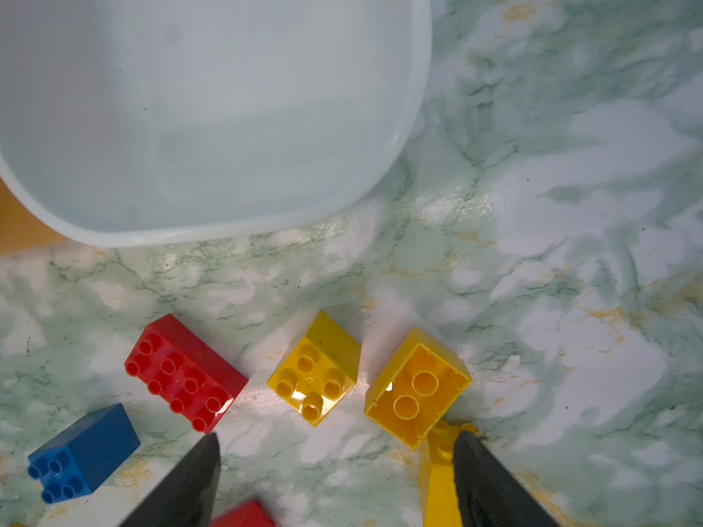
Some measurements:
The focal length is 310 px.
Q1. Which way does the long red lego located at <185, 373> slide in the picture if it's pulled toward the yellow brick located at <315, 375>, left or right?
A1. right

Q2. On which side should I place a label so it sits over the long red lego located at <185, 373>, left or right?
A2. left

